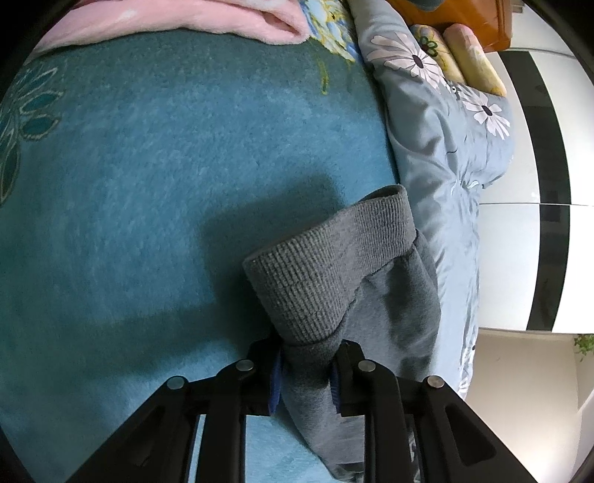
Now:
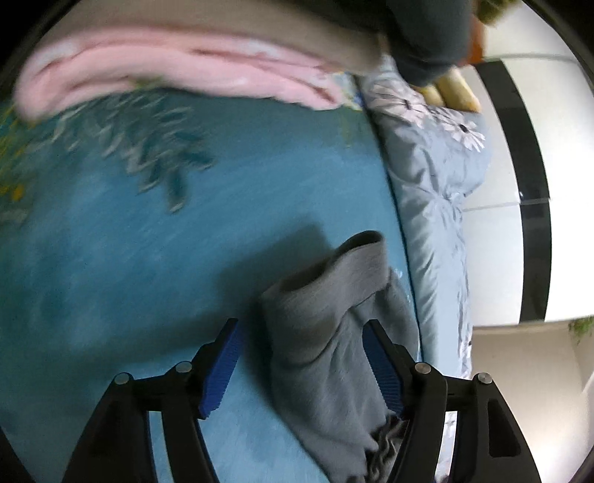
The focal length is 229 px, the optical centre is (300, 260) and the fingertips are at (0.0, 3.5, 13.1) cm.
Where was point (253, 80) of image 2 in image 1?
[149, 10]
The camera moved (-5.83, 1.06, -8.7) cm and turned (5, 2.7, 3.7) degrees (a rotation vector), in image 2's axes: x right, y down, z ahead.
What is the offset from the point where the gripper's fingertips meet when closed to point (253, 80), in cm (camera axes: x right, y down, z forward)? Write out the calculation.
Same point in image 1: (149, 10)
Lens distortion: too large to triangulate
Depth ~ 13.9 cm
Right of the camera ~ -3.8 cm
Down from the camera ~ -14.5 cm
Offset = (right, down, depth) - fingertips = (-3.8, -14.5, 13.9) - (0.0, 3.5, 13.1) = (-3.8, -18.0, 0.8) cm
Between the fingers? no
